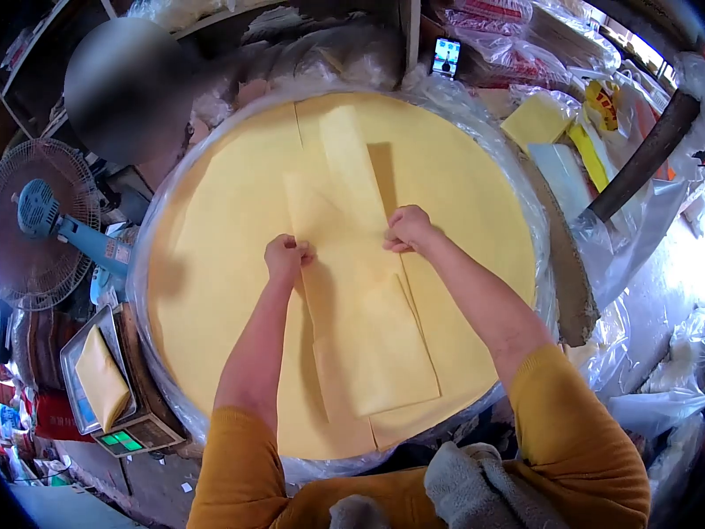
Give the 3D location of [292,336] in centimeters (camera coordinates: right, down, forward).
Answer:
(-10.8, 12.9, 46.8)

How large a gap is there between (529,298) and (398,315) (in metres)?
0.258

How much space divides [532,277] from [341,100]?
608 millimetres

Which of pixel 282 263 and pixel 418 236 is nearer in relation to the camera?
pixel 418 236

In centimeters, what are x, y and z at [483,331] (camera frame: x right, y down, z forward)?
(16.2, 8.3, 30.0)

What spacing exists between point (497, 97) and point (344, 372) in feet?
2.452

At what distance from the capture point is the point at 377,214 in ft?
1.674

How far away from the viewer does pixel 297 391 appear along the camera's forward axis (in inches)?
16.68

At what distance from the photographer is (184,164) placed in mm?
583

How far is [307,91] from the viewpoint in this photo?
0.625m

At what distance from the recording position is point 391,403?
40.6 cm

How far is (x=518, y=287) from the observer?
46.5 cm

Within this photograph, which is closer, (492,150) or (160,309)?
(160,309)

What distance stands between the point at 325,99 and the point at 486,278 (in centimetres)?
59.0

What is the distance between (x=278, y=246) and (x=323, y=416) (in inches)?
11.79

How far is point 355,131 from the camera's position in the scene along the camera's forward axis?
0.505m

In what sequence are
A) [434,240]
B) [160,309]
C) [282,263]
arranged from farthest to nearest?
1. [160,309]
2. [282,263]
3. [434,240]

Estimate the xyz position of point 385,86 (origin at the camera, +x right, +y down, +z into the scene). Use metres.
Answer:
(0.090, -0.485, 0.624)

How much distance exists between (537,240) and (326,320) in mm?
436

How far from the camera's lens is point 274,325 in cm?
36.8

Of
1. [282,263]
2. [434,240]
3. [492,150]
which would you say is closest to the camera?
[434,240]

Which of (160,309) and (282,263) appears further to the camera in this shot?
(160,309)

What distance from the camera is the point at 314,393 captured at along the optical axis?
1.376ft
